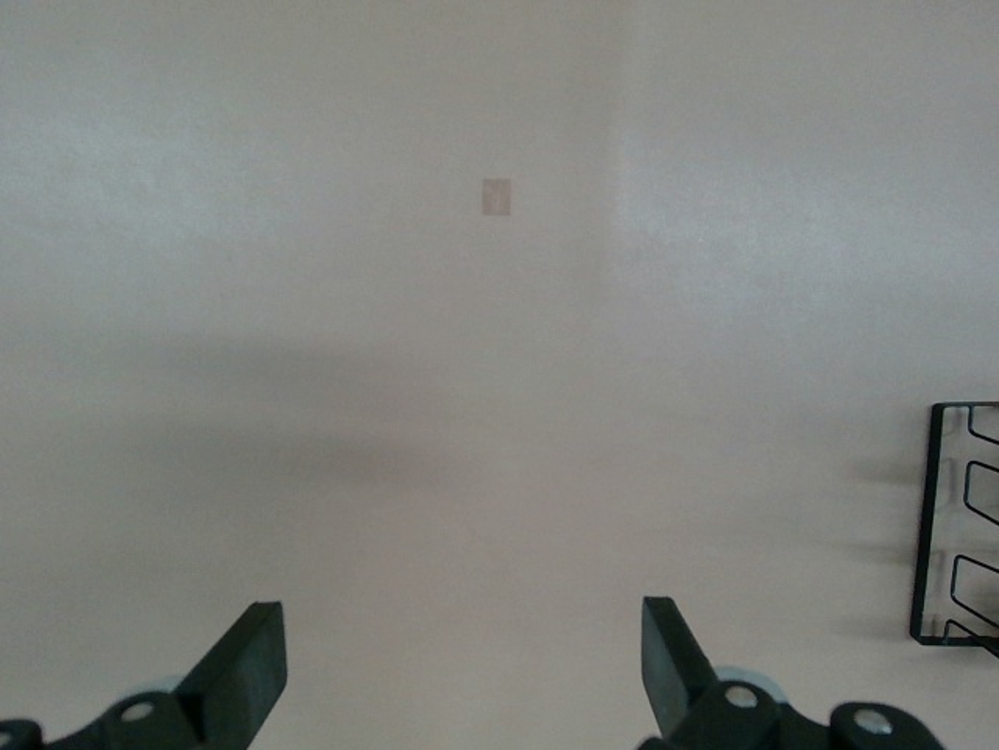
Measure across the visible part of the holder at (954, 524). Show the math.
Real size ≈ 23.1 cm
Opposite edges: (954, 403), (954, 646)
Apparent size = 646 - 403 = 243 px
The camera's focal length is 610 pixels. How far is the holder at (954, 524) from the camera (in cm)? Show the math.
Distance from the camera = focal length * real size / apparent size = 610 * 23.1 / 243 = 58.0 cm
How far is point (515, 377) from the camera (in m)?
0.53
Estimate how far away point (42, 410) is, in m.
0.54
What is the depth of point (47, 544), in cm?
56.0
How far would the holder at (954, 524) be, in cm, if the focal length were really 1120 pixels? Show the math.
Distance from the camera = focal length * real size / apparent size = 1120 * 23.1 / 243 = 106.5 cm
